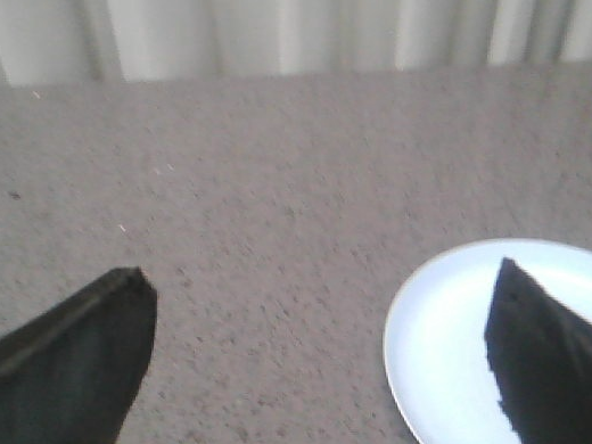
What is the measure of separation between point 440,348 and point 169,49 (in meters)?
0.447

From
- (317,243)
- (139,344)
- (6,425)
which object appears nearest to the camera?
(6,425)

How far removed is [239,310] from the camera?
1.217 ft

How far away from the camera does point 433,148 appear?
1.625ft

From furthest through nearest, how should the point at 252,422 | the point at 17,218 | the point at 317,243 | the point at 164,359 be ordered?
the point at 17,218, the point at 317,243, the point at 164,359, the point at 252,422

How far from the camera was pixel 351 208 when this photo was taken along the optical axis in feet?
1.441

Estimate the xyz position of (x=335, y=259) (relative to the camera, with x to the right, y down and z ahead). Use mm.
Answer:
(28, 26, 401)

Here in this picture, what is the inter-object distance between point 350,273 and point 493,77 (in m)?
0.332

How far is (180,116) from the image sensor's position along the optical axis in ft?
1.850

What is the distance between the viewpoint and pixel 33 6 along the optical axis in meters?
0.593

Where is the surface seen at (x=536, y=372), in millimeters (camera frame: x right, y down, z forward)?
(39, 24, 91)

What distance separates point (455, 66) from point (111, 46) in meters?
0.390

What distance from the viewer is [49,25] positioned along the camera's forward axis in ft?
2.003

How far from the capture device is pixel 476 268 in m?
0.372

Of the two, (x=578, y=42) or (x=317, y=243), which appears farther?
(x=578, y=42)

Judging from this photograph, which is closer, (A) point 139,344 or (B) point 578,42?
(A) point 139,344

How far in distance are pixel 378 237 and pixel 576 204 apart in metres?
0.159

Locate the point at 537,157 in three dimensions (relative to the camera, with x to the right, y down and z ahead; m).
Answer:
(0.210, -0.056, 0.476)

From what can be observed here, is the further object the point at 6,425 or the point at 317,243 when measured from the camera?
the point at 317,243

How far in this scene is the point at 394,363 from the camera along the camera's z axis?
12.51 inches

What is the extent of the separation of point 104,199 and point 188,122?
0.128 metres

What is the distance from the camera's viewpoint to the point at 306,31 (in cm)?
60.2

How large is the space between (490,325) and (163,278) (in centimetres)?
31.6
